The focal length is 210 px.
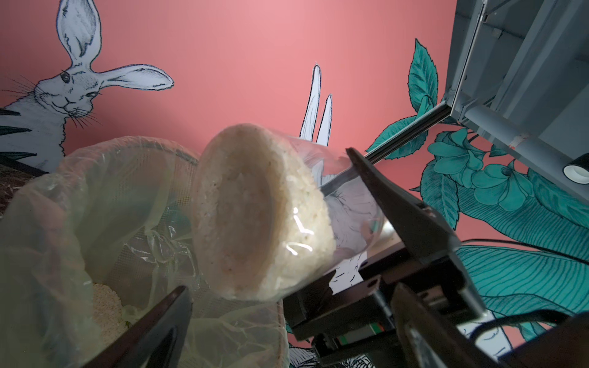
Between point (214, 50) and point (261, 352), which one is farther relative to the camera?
point (214, 50)

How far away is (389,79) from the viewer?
0.613m

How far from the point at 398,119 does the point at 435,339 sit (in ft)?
2.641

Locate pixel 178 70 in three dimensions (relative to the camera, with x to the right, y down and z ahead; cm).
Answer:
(-20.4, -18.5, 38.0)

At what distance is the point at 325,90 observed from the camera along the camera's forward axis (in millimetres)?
550

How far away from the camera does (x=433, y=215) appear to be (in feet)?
0.350

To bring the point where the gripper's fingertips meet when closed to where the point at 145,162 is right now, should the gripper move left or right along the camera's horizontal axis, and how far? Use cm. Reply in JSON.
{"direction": "left", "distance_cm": 15.6}

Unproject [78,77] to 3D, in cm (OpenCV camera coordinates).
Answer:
(-33.5, -15.0, 32.7)

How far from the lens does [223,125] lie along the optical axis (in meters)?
0.494

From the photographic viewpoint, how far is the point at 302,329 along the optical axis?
0.444ft

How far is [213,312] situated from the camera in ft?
0.958

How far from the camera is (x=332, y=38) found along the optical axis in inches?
18.30

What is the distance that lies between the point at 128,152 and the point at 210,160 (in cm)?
14.4

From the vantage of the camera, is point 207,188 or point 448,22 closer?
point 207,188

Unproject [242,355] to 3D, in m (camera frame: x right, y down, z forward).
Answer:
(-0.052, 0.186, 0.231)

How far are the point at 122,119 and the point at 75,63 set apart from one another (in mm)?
99

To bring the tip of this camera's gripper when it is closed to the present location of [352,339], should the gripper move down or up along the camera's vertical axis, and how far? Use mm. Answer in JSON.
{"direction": "down", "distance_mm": 38}

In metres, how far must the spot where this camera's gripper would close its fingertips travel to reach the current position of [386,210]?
0.067

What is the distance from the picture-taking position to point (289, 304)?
143 mm

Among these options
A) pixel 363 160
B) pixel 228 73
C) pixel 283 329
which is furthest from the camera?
pixel 228 73

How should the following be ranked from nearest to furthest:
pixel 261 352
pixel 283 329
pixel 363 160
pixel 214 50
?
pixel 363 160 → pixel 261 352 → pixel 283 329 → pixel 214 50

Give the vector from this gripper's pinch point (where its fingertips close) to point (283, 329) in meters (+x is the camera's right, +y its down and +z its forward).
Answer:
(-0.006, 0.117, 0.149)

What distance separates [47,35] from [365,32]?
1.874ft

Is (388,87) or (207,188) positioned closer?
(207,188)

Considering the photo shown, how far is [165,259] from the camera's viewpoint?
0.339m

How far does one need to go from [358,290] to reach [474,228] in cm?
68.8

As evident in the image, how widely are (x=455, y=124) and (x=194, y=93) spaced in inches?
34.60
